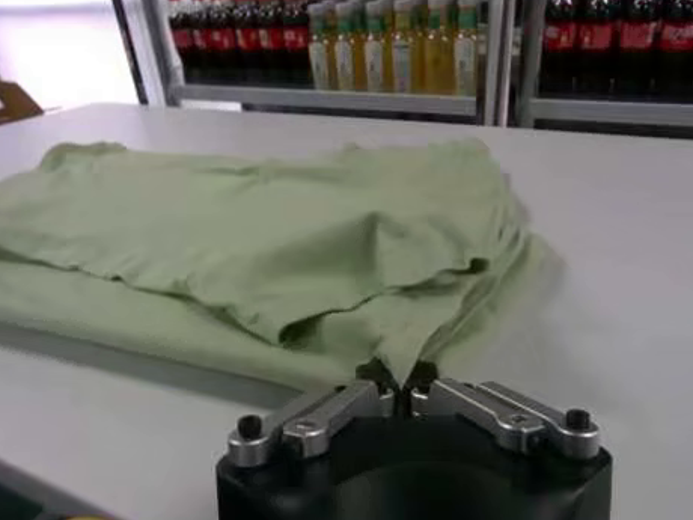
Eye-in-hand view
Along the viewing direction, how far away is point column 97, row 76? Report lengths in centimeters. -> 252.2 cm
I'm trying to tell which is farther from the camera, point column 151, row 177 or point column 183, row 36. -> point column 183, row 36
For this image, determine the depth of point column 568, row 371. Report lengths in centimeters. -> 26.2 cm
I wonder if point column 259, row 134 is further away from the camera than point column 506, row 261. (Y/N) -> Y
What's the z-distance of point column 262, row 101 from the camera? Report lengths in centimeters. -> 133.9 cm
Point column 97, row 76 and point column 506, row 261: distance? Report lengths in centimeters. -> 270.3 cm
